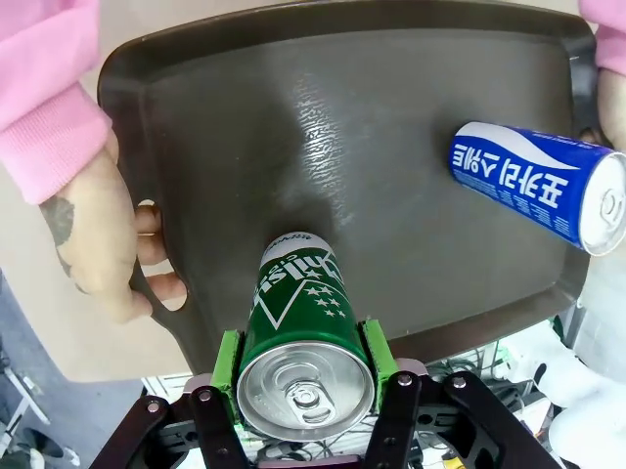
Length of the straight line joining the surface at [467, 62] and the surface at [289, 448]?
About 82.8 centimetres, straight-line.
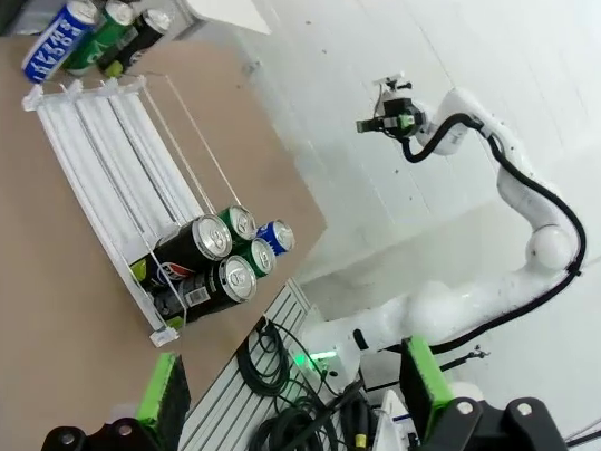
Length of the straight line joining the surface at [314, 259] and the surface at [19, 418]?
About 200.5 centimetres, straight-line.
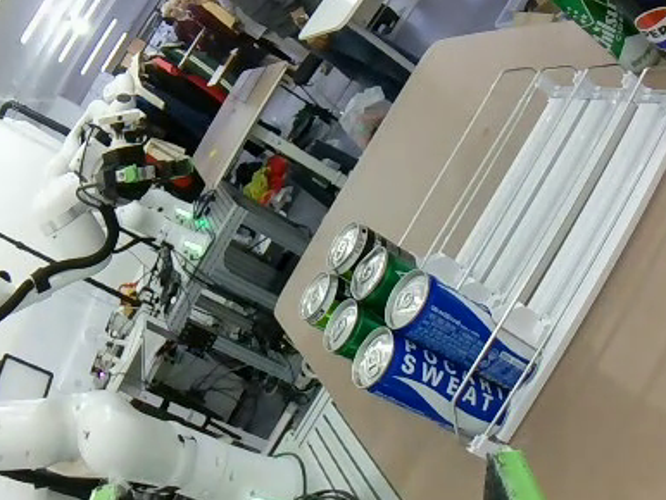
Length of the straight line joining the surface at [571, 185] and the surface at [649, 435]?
About 28.0 centimetres, straight-line.
